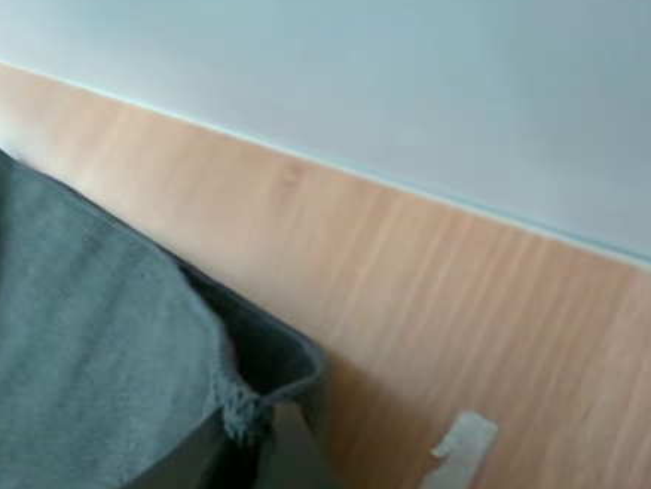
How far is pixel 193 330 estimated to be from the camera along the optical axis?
0.224 m

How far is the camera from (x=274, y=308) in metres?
0.231

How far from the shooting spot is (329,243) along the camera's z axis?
0.233 m

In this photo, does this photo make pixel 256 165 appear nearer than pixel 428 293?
No

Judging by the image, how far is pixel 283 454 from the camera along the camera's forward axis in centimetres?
8.9

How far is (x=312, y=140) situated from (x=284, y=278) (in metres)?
0.059

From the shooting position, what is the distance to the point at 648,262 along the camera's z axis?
17.6 cm

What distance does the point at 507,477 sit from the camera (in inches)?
6.51

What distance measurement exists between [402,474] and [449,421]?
0.023 meters

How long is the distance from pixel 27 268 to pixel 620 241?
10.48 inches

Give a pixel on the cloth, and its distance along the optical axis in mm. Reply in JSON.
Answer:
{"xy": [24, 339], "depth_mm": 270}

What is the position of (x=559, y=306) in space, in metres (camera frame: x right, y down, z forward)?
(0.074, 0.020, 0.181)

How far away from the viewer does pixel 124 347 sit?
0.242m

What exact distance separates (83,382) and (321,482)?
19.6cm

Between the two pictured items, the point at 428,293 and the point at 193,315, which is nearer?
the point at 428,293

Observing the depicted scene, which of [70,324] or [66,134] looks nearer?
[70,324]

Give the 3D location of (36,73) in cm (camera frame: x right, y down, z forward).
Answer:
(-20.7, -12.2, 41.4)

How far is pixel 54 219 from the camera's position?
29.4 cm
